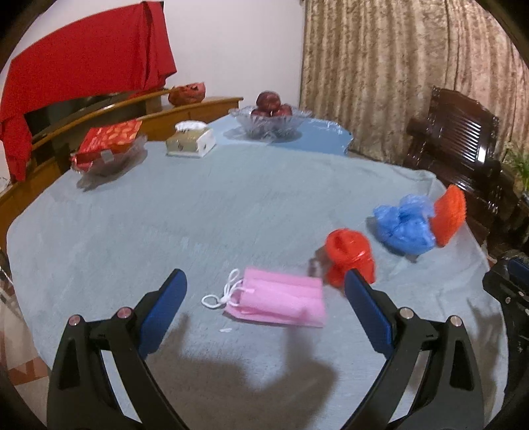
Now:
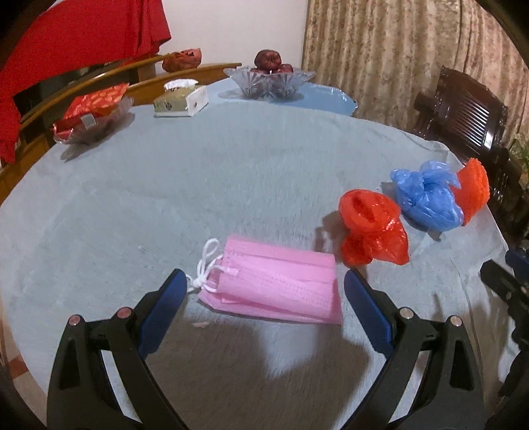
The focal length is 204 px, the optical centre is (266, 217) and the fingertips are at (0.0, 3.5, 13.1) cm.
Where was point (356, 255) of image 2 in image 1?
[339, 278]
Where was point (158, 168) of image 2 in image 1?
[178, 207]
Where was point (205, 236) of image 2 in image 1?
[223, 268]
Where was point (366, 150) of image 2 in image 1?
[355, 189]
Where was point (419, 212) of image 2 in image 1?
[395, 241]
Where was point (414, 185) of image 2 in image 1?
[390, 219]
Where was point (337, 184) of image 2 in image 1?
[328, 222]
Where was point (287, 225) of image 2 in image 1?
[287, 258]
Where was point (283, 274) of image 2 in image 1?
[286, 292]
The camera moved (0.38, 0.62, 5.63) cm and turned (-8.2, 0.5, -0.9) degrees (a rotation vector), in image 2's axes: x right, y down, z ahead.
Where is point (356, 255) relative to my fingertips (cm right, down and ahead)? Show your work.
Same point in image 1: (339, 278)
Lens distortion: small
Corrected for the turn = (339, 278) rotated by (8.2, -0.5, 0.9) degrees = (334, 248)
Parallax in x = 334 − 356 = -22 px
Pixels from centre = 334 − 266 = 68 px
Depth = (focal length × move right − pixels from centre × move ahead) / parallax = (204 × 0.38 − 68 × 5.63) / (-22) = (77.52 − 382.84) / (-22) = -305.32 / (-22) = 13.9 cm
Right of the camera ≈ 6.7 cm
Down from the camera ≈ 2.8 cm
Offset = (right, down, depth) − fingertips = (6.7, 2.8, 13.9) − (0.0, 3.5, 13.1) = (6.7, -0.7, 0.8) cm
Would the fingertips close on that exact spot? no
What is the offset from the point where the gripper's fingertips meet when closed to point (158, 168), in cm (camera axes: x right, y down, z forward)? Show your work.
Same point in image 1: (178, 207)
Lens distortion: too large to triangulate
Estimated depth ≈ 24.5 cm
Right of the camera ≈ -14.7 cm
Down from the camera ≈ -6.7 cm
Offset = (right, down, depth) − fingertips = (-14.7, -6.7, 24.5) − (0.0, 3.5, 13.1) = (-14.7, -10.2, 11.4) cm
Would the fingertips close on that exact spot? no
